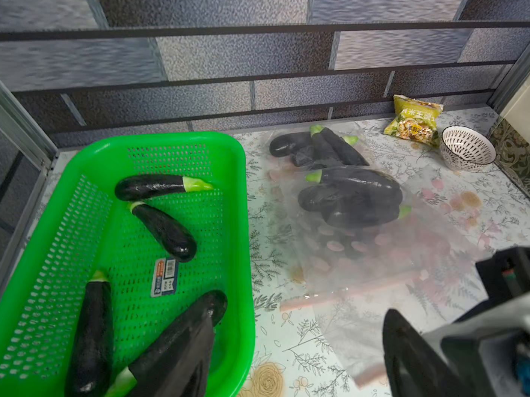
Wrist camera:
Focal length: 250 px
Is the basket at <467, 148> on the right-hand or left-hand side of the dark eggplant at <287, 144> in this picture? Right
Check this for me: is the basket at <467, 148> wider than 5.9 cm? Yes
